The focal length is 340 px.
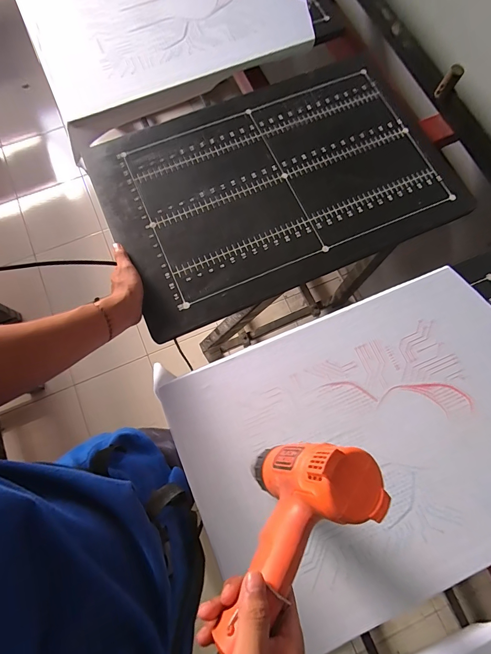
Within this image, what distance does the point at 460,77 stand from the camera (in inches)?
24.58

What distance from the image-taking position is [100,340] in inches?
19.04

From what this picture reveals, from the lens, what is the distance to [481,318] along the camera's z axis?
55.4cm

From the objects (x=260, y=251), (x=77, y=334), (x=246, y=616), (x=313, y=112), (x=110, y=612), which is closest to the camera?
(x=246, y=616)

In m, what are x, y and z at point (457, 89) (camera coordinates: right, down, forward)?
(0.392, -0.440, 0.638)

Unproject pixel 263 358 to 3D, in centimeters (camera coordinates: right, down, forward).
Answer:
(2.7, 4.9, 53.2)

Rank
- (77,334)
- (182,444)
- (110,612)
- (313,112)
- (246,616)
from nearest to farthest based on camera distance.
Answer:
(246,616), (110,612), (77,334), (182,444), (313,112)

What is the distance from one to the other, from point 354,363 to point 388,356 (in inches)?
2.15

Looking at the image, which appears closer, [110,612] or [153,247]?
[110,612]

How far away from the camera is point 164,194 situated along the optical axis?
604 mm

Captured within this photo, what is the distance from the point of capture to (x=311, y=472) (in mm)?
305

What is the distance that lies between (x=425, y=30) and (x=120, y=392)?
1448 millimetres

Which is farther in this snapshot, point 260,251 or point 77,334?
point 260,251

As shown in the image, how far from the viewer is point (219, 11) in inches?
28.92

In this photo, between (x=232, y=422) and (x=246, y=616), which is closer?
(x=246, y=616)

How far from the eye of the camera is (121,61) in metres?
0.695

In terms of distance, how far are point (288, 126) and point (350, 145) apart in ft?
0.405

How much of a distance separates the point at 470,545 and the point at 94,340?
1.928 feet

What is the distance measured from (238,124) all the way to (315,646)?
83.2cm

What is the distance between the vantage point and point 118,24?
717mm

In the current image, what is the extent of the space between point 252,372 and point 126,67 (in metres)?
0.649

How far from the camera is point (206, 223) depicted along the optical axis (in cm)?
59.5

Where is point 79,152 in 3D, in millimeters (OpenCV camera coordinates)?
(-322, -339, 669)
